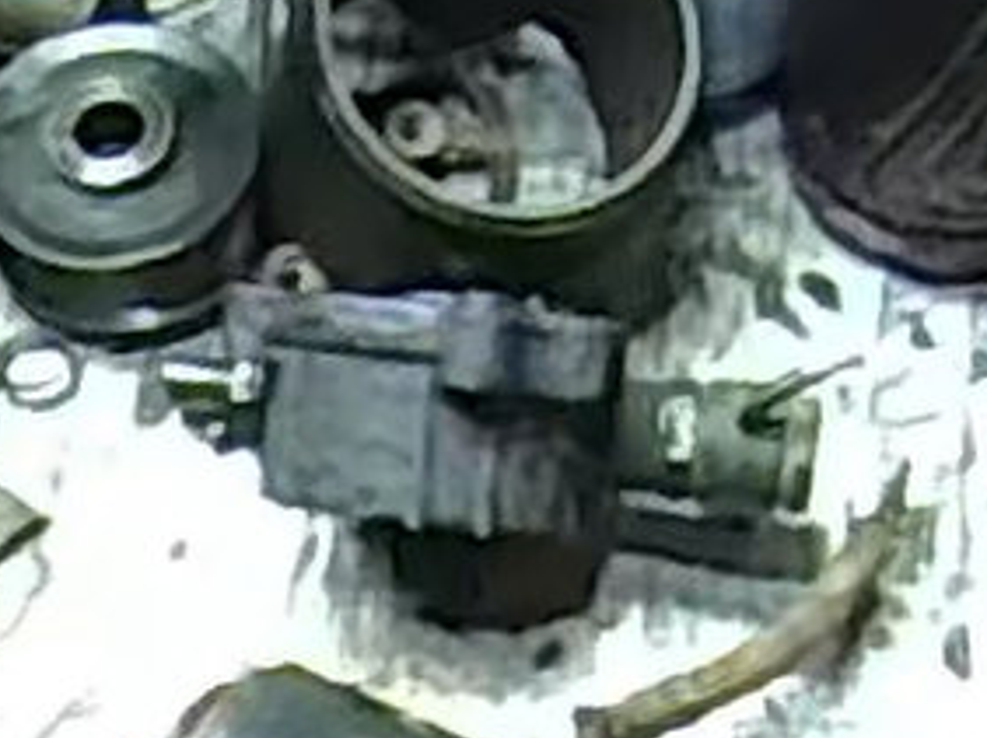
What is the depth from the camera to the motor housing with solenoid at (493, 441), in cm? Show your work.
Edges: (168, 401), (815, 413)
Physical size across the view: about 13.6 cm
Size in the image = sqrt((815 - 168)^2 + (413 - 401)^2) = 647 px
Focal length: about 2590 px
Distance = focal length * physical size / size in the image = 2590 * 13.6 / 647 = 54.4 cm
